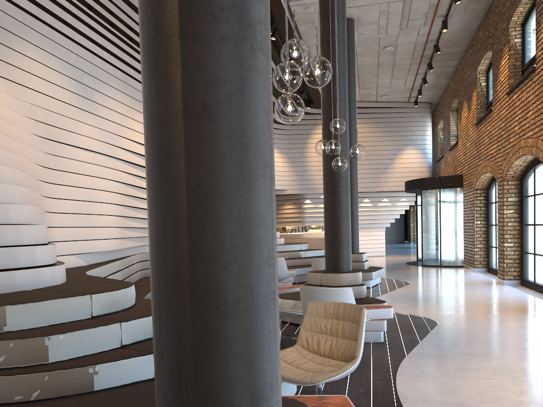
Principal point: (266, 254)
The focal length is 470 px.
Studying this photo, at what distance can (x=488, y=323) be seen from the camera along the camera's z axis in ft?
20.2

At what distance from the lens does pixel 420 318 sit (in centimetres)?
668

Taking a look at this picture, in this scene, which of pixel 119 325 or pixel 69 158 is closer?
pixel 119 325

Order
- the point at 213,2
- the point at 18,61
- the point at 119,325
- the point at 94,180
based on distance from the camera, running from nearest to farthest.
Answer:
the point at 213,2 < the point at 119,325 < the point at 18,61 < the point at 94,180

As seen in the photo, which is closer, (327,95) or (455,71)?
(327,95)

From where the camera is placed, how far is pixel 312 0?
9615 mm

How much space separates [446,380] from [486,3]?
9719mm

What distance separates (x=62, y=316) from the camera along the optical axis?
10.4ft

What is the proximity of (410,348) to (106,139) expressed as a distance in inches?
204

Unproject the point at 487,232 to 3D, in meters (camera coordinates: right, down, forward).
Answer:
(5.88, -0.56, 12.42)

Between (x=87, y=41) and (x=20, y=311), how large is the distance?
502 cm

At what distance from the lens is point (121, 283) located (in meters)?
3.97

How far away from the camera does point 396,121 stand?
60.5 ft

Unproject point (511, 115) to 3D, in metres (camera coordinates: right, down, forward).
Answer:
(4.78, -2.70, 9.09)

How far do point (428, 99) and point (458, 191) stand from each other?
5.84 m

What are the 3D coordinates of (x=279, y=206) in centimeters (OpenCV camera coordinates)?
(56, -200, 1988)

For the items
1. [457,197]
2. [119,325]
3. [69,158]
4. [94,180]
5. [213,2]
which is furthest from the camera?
[457,197]

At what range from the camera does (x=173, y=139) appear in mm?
1207

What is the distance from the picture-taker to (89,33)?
6.63m

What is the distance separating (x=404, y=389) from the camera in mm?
3790

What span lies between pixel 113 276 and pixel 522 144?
7.46 metres

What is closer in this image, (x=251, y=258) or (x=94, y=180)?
(x=251, y=258)

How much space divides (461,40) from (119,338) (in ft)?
41.5
